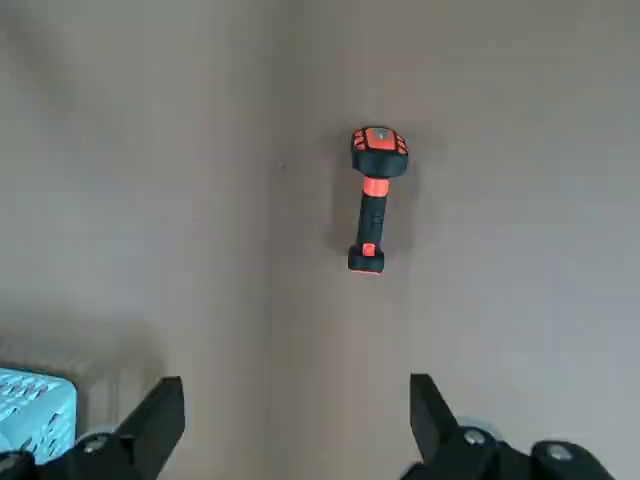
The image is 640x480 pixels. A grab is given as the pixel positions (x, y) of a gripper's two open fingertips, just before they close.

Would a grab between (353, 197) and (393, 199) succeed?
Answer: Yes

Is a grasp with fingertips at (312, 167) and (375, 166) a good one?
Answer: No

